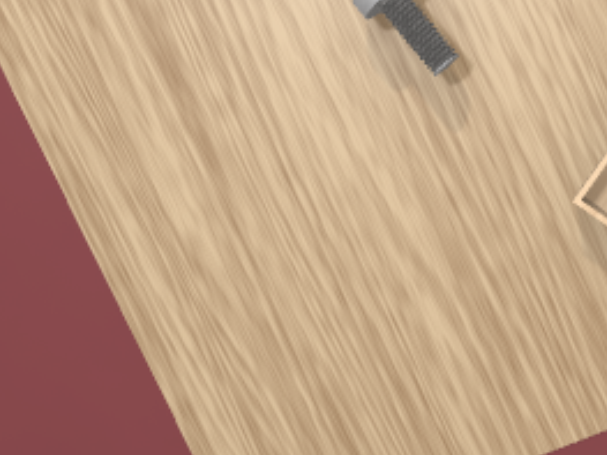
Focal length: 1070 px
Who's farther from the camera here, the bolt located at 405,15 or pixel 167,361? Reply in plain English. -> Comparing pixel 167,361 and the bolt located at 405,15, the more distant object is pixel 167,361.
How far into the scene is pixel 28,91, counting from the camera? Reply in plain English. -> Seen from the camera, pixel 28,91 lies at a depth of 435 mm.
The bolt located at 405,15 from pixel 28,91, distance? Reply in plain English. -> The bolt located at 405,15 and pixel 28,91 are 155 mm apart.
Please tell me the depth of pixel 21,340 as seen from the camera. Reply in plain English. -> Pixel 21,340 sits 455 mm from the camera.
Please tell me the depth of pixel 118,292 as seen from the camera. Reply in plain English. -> From the look of it, pixel 118,292 is 438 mm from the camera.
